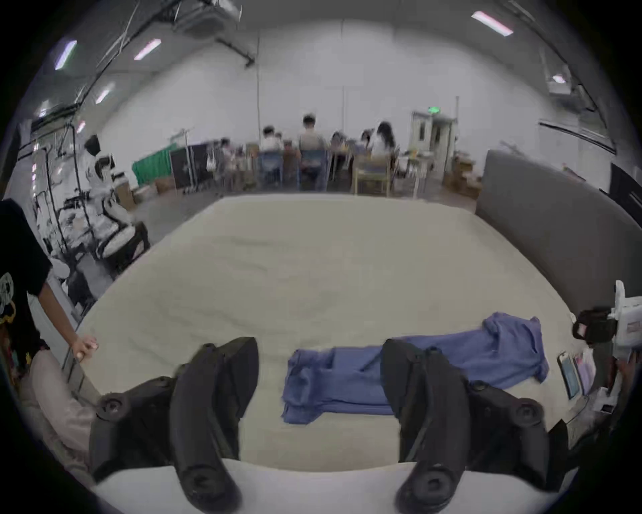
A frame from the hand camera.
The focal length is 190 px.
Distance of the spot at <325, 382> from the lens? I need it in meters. 0.30 meters
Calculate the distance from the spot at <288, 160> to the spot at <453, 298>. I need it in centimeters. 358 centimeters
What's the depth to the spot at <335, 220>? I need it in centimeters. 100 centimeters
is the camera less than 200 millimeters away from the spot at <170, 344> Nope
